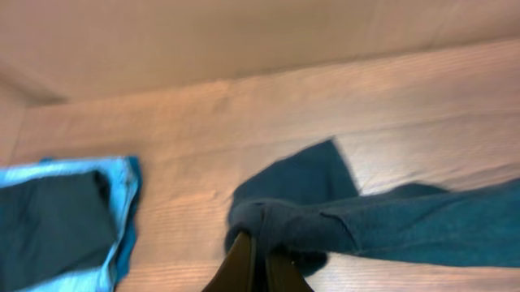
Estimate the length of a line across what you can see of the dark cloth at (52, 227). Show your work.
True size ≈ 14.8 cm
Opposite edges: (45, 178), (60, 273)
Apparent size = sqrt((60 - 45)^2 + (273 - 178)^2) = 96 px
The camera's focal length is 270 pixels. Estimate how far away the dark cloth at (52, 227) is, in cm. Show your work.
Depth = focal length * true size / apparent size = 270 * 14.8 / 96 = 41.6 cm
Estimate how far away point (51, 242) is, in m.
0.39
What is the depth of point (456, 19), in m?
0.48
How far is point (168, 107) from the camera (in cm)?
58.5
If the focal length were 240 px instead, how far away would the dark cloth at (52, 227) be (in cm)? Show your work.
Depth = focal length * true size / apparent size = 240 * 14.8 / 96 = 37.0 cm
